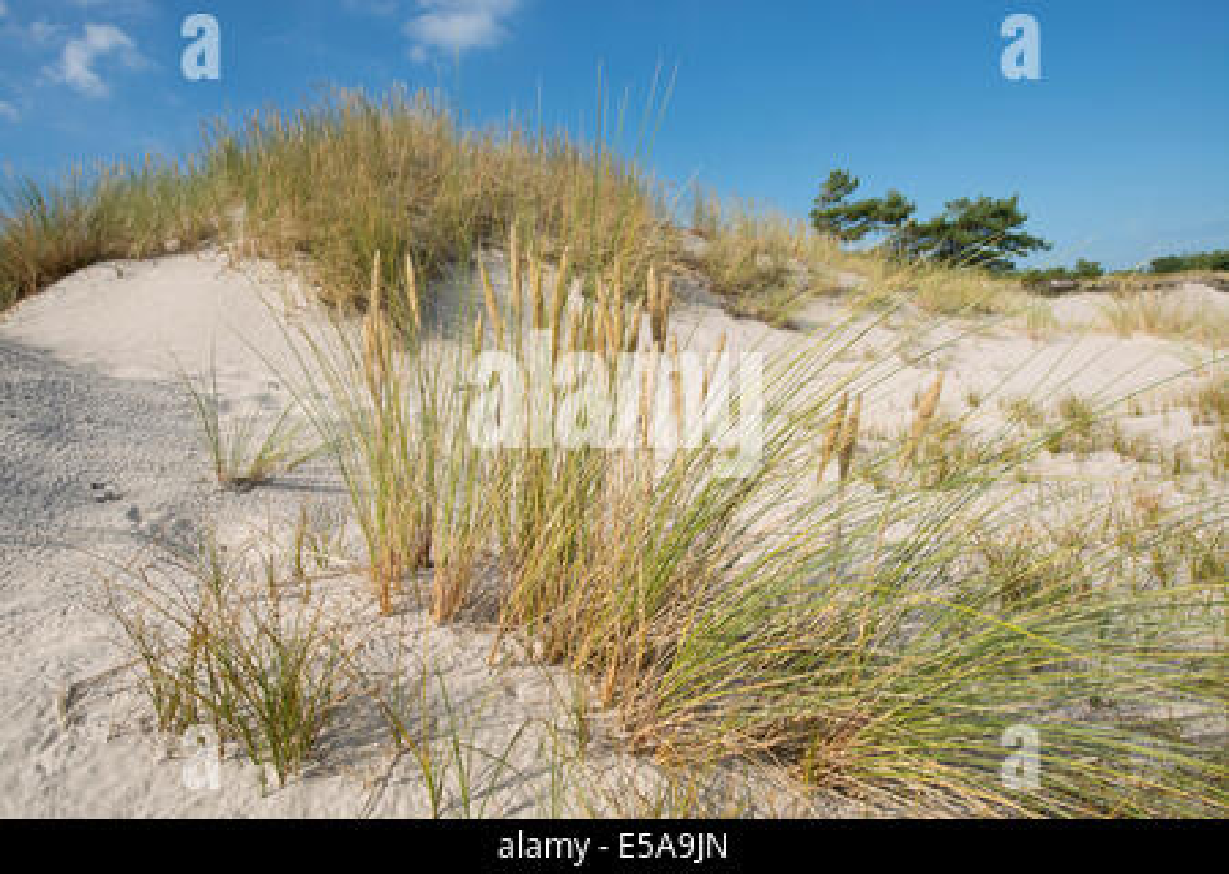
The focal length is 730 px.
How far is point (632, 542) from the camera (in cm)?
126.0
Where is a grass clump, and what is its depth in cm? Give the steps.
Position in the image: (233, 654)
Edges: (129, 572), (326, 725)
Apparent size = √((326 - 129)² + (725 - 572)²) = 249 px
True size ≈ 42.0 cm
Depth = focal length × true size / apparent size = 730 × 42.0 / 249 = 123.1 cm
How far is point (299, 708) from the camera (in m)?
1.132
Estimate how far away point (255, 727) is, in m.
1.146
